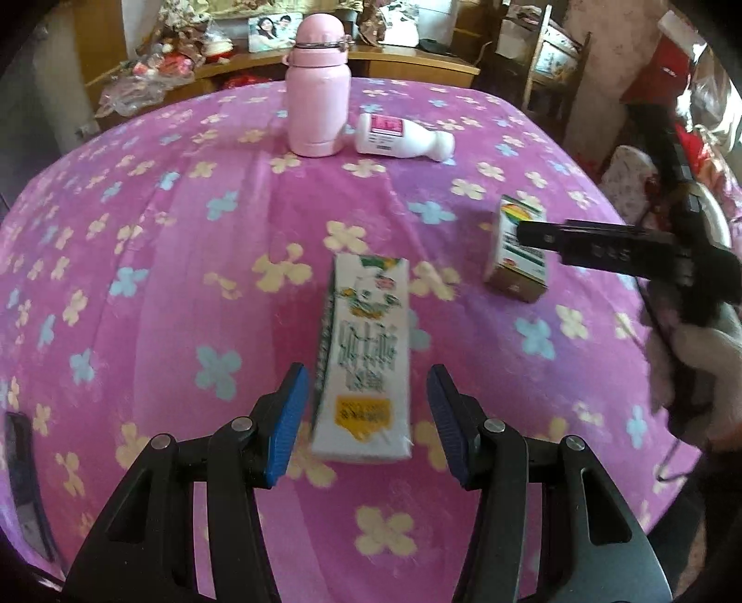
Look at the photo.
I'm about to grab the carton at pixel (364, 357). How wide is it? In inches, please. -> About 1.8 inches across.
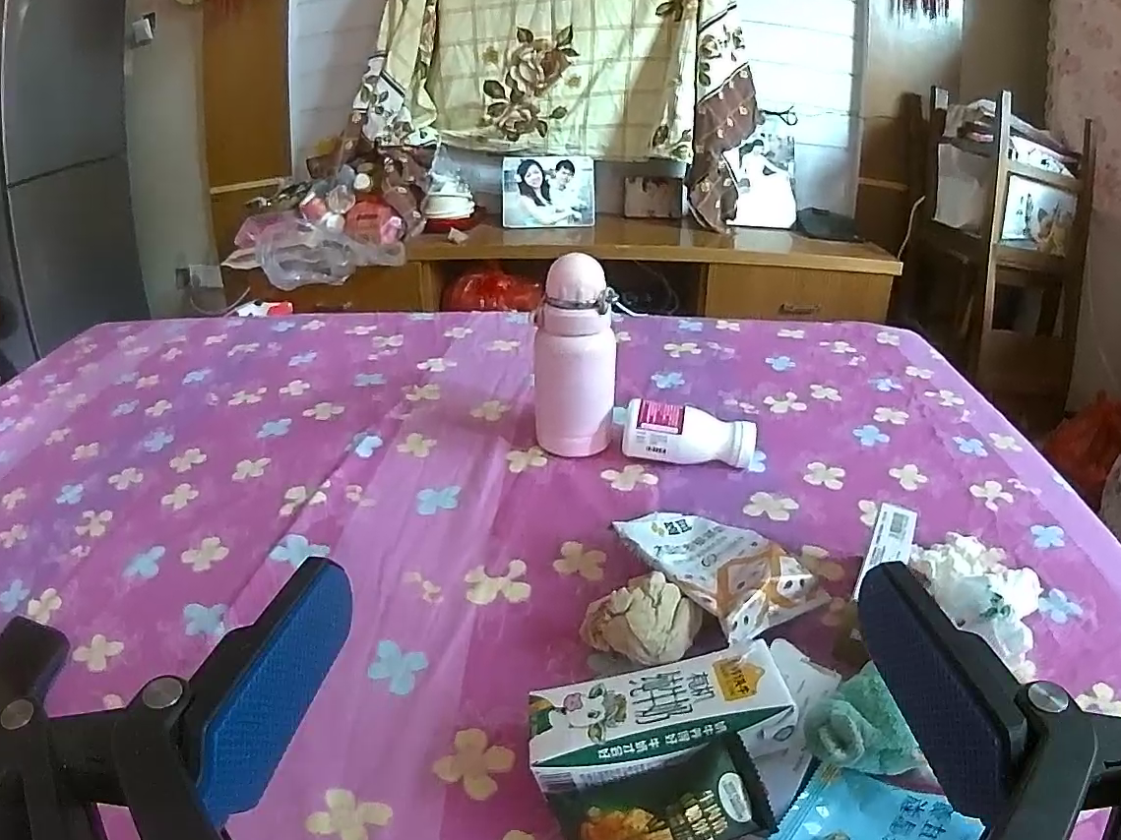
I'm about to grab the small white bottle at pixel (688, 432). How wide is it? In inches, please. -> About 1.9 inches across.
